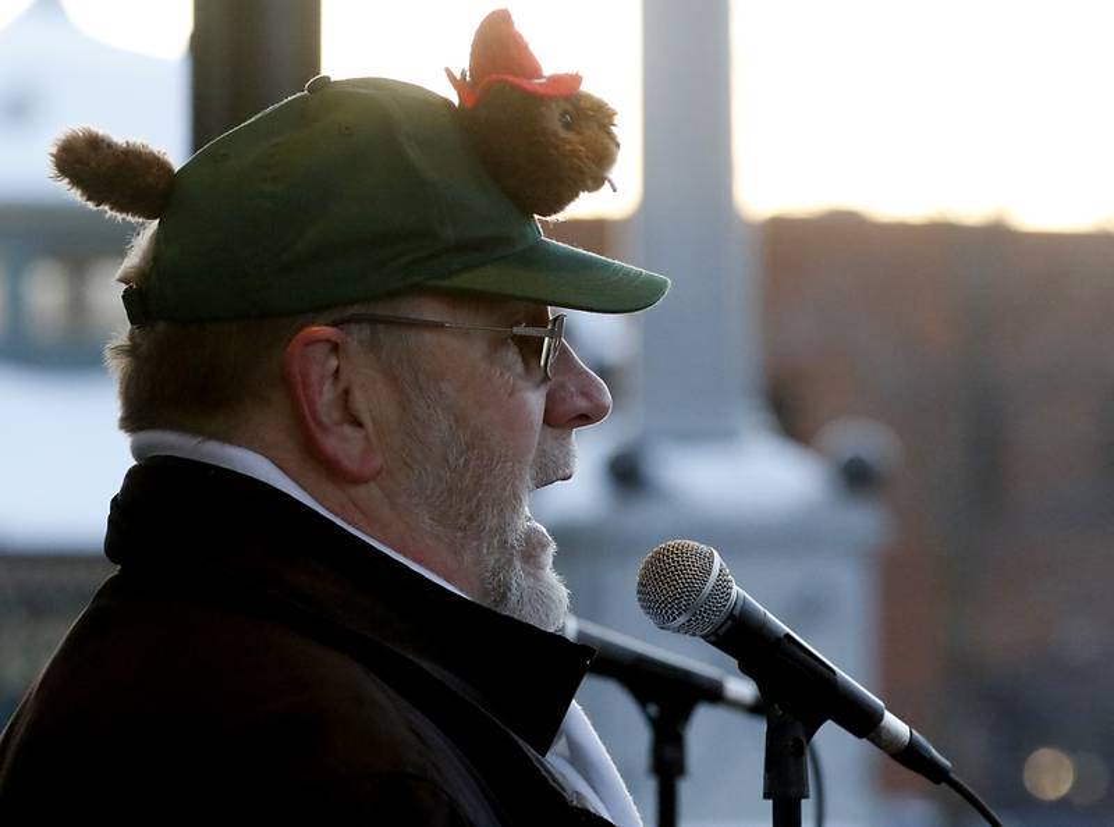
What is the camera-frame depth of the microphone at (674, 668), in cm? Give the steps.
Opposite edges: (568, 635), (760, 704)
True size across the view ≈ 9.8 cm
Size in the image = √((760 - 568)² + (704 - 635)²) = 204 px
Focal length ≈ 10190 px
Depth = focal length × true size / size in the image = 10190 × 9.8 / 204 = 489.5 cm
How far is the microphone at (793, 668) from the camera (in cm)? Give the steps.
Opposite edges: (668, 542), (938, 784)
True size across the view ≈ 16.5 cm
Size in the image = √((938 - 668)² + (784 - 542)²) = 363 px
Depth = focal length × true size / size in the image = 10190 × 16.5 / 363 = 463.2 cm
